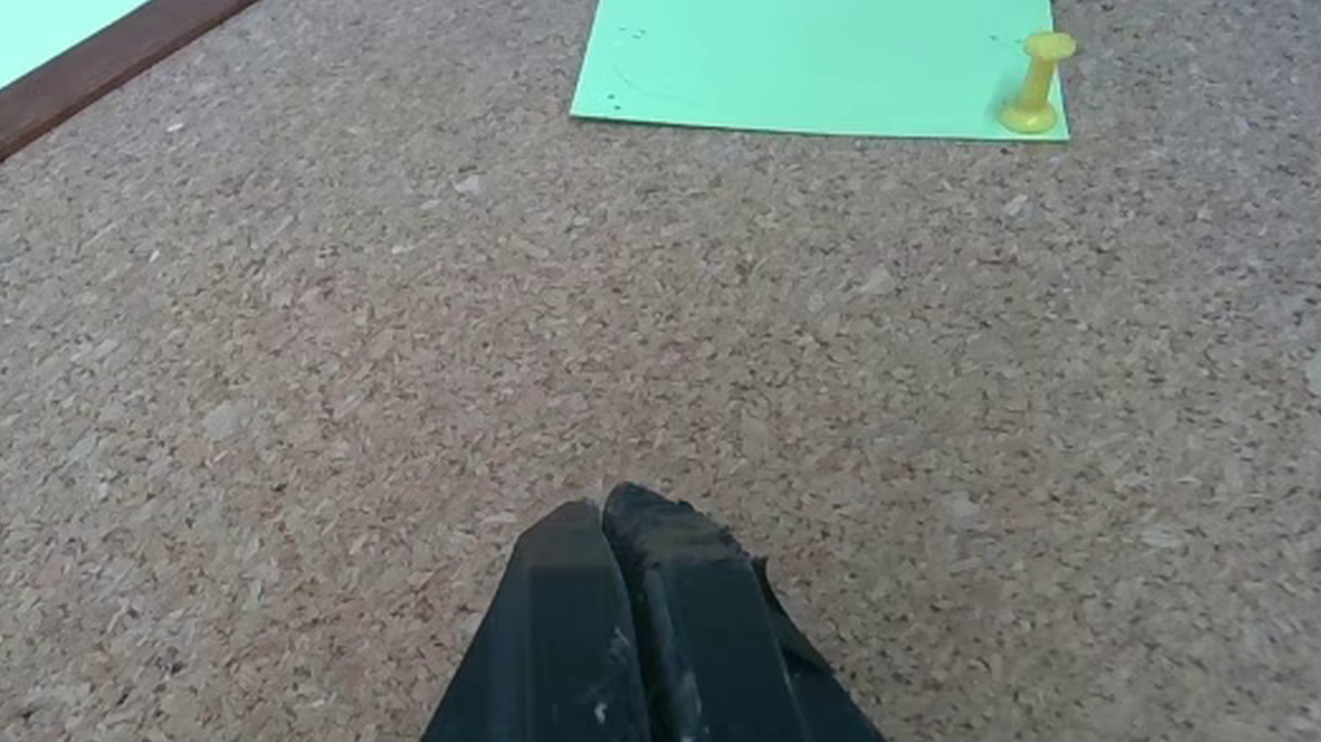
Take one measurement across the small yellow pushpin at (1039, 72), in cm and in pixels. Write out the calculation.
Real size ≈ 1.5 cm
Endpoints: (1024, 133), (1050, 32)
Size in the image = √((1050 - 1024)² + (133 - 32)²) = 104 px
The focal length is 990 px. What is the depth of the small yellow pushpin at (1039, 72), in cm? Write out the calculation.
Distance = focal length × real size / size in the image = 990 × 1.5 / 104 = 14.3 cm
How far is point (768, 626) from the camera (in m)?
0.076
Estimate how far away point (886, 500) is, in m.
0.108
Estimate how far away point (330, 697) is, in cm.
10.1
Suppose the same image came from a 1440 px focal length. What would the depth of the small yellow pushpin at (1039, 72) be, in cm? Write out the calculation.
Distance = focal length × real size / size in the image = 1440 × 1.5 / 104 = 20.8 cm
